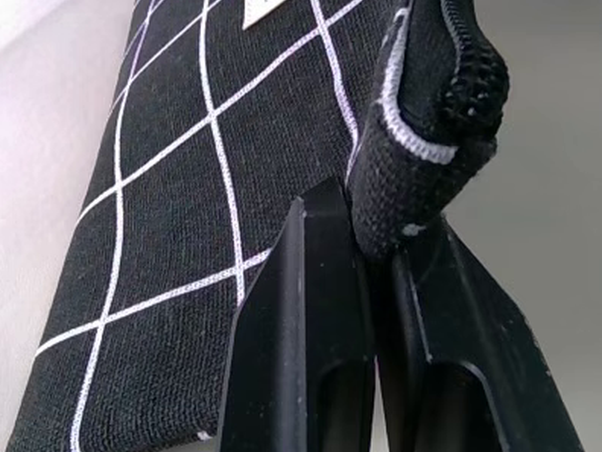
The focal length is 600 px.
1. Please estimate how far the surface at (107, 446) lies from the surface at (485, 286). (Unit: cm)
9.0
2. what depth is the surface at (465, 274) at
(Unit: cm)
6.9
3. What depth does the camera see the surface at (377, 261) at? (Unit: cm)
7.2
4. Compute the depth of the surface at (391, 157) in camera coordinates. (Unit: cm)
6.5
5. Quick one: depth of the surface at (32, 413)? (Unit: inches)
5.3
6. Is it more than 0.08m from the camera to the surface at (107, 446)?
yes
